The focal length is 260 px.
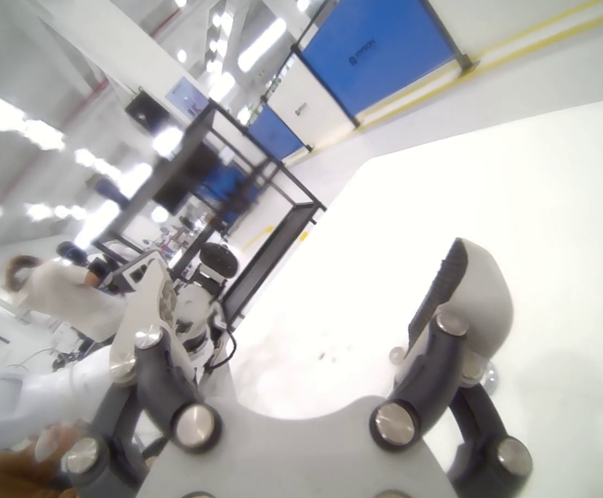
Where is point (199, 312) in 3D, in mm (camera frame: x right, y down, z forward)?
(-136, 85, 355)

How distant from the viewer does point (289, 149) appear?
4655mm

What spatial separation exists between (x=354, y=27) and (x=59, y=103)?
518.9 centimetres

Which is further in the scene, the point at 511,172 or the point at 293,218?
the point at 293,218

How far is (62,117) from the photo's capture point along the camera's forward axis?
4541mm

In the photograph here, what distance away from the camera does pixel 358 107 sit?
3.211m

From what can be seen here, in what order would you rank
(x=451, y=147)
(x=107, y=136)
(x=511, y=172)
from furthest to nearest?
(x=107, y=136)
(x=451, y=147)
(x=511, y=172)

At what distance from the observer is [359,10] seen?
84.16 inches

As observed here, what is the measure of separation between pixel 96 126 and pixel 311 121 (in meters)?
4.070

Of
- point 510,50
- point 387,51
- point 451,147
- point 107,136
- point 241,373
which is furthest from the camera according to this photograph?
point 107,136

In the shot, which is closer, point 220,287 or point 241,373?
point 220,287

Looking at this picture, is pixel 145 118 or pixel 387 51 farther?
pixel 145 118

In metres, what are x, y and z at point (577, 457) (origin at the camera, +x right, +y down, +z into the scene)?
(0.166, 0.125, 0.136)

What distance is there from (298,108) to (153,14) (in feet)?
9.884

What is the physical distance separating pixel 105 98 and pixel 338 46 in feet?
14.483

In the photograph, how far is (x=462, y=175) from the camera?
1.193 ft

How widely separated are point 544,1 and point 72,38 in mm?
4723

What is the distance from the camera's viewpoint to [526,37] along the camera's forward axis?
151.6 cm

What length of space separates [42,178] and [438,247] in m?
6.867

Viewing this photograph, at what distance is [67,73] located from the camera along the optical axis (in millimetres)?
4070

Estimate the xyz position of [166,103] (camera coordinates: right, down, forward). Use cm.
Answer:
(-201.6, -216.9, 385.6)

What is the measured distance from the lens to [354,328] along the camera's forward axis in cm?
34.9

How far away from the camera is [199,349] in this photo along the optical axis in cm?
38.9
